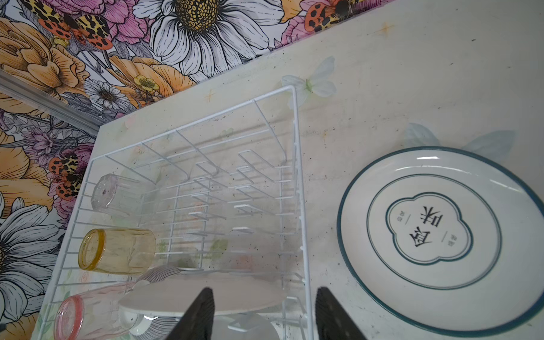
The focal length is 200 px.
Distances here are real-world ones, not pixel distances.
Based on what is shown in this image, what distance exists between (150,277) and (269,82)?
40.1 centimetres

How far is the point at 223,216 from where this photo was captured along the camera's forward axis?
36.2 centimetres

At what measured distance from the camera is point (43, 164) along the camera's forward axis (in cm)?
61.7

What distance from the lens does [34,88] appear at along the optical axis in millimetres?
607

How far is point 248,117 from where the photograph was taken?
0.42 m

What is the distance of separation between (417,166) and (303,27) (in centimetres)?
35.6

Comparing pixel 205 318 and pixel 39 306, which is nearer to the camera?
pixel 205 318

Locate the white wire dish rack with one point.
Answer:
(295,148)

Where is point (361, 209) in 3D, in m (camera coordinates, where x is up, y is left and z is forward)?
(-0.048, -0.112, 0.257)

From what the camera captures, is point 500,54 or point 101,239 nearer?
point 500,54

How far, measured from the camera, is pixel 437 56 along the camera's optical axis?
0.31m

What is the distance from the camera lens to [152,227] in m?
0.43

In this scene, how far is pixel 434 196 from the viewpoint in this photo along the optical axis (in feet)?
0.77

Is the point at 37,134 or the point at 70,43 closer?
the point at 70,43

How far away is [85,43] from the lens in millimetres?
478

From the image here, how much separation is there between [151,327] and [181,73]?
0.54 meters

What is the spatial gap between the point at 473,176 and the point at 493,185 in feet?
0.05

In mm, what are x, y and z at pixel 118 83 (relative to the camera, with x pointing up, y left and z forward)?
(236, 450, 586)
